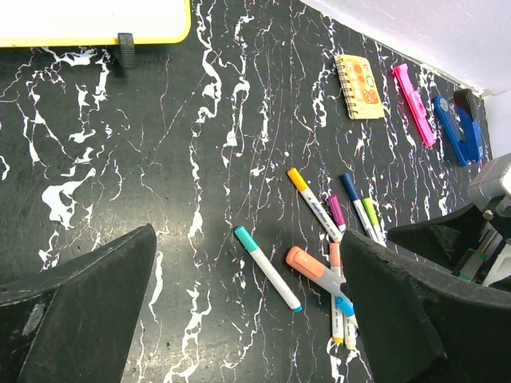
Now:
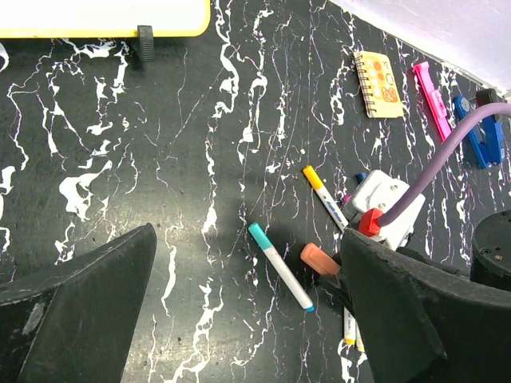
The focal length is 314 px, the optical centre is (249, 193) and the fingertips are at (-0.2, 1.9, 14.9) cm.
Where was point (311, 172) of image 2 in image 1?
[296, 174]
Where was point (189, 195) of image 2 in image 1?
[174, 200]
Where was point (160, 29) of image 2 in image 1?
[141, 36]
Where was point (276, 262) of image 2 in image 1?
[263, 263]
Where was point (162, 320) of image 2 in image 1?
[150, 326]
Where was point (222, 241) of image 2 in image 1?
[208, 245]
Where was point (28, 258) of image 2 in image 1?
[11, 268]
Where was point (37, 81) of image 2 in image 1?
[16, 90]
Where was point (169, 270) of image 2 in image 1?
[156, 276]
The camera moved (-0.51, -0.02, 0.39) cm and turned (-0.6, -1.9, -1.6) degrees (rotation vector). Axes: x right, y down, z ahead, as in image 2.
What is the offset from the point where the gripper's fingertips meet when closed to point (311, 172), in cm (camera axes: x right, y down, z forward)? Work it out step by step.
Same point in image 1: (296, 174)
Lens distortion: small
Without the rotation = (296, 174) rotated by (0.6, 1.9, 1.6) degrees = (307, 172)
Shift in x = 307 − 311 = -4 px, too small to triangulate
Depth ≈ 38.9 cm
Right of the camera = (x − centre x) × depth ÷ focal length = (311 − 249) × 38.9 ÷ 314 = 7.7 cm
Down from the camera = (y − centre y) × depth ÷ focal length = (172 − 193) × 38.9 ÷ 314 = -2.6 cm
From the fingertips = (right, down, depth) − fingertips = (7.7, -2.6, 38.9) − (-0.2, 1.9, 14.9) = (7.9, -4.5, 24.0) cm
Is that point where the fingertips would close? no
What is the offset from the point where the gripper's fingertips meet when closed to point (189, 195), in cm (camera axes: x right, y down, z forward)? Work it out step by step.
Same point in image 1: (174, 200)
Lens distortion: small
Without the rotation = (174, 200) rotated by (0.6, 1.9, 1.6) degrees = (185, 195)
Shift in x = 185 − 189 = -4 px, too small to triangulate
Depth ≈ 31.8 cm
Right of the camera = (x − centre x) × depth ÷ focal length = (189 − 249) × 31.8 ÷ 314 = -6.1 cm
Down from the camera = (y − centre y) × depth ÷ focal length = (195 − 193) × 31.8 ÷ 314 = 0.2 cm
From the fingertips = (right, down, depth) − fingertips = (-6.1, 0.2, 31.8) − (-0.2, 1.9, 14.9) = (-5.9, -1.7, 16.9) cm
Is that point where the fingertips would close? no
